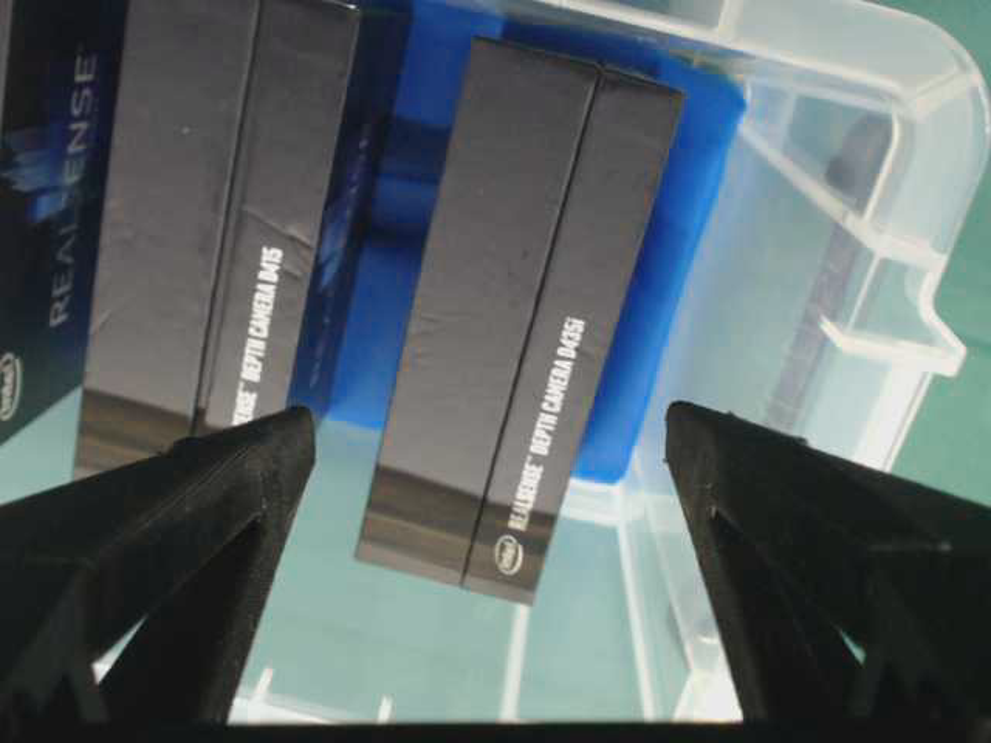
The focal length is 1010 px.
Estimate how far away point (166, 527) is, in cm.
10.0
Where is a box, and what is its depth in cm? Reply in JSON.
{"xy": [504, 184], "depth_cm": 24.2}
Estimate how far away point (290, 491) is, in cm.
14.4
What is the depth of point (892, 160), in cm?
19.1
